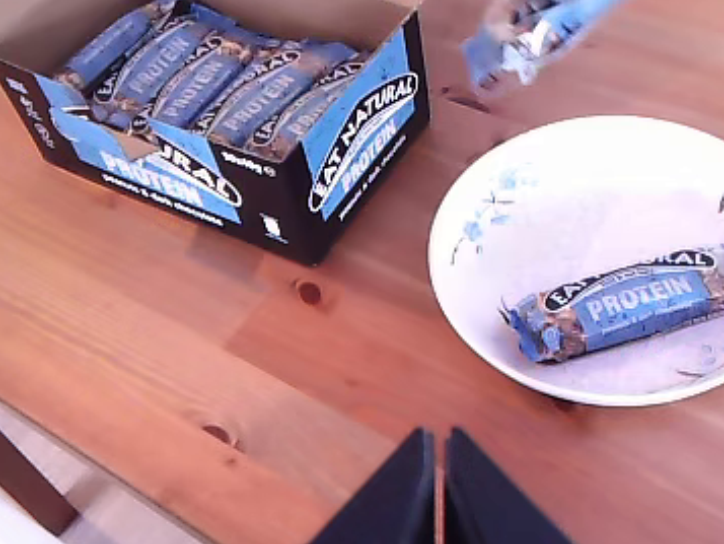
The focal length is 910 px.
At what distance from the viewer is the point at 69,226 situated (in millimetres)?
598

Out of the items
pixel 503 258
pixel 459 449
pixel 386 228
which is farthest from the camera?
pixel 386 228

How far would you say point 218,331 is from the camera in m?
0.525

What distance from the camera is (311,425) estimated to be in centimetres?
47.6

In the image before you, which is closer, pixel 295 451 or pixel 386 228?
pixel 295 451

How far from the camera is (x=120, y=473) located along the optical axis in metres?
0.478

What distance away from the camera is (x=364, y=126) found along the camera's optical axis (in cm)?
52.8

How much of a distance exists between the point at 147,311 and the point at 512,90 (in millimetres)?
278

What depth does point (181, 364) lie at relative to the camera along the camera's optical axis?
1.688 ft

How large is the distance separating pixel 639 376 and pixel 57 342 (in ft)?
1.065

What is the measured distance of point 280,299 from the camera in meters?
0.532

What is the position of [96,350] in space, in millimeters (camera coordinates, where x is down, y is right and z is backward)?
(44, -149, -531)

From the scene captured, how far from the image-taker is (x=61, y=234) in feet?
1.950

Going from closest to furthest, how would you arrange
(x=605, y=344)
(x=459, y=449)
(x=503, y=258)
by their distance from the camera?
(x=459, y=449) → (x=605, y=344) → (x=503, y=258)

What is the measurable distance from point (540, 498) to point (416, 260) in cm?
16.2

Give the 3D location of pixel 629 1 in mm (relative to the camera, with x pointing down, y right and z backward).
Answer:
(-197, 194, -656)

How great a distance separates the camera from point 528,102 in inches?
23.77

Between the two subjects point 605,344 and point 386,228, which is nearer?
point 605,344

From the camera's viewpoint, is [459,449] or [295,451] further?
[295,451]

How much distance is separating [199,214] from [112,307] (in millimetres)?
75

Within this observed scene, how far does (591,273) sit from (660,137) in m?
0.093

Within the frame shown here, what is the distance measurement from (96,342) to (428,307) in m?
0.191

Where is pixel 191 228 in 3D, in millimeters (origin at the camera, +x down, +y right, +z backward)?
(-27, -106, -580)
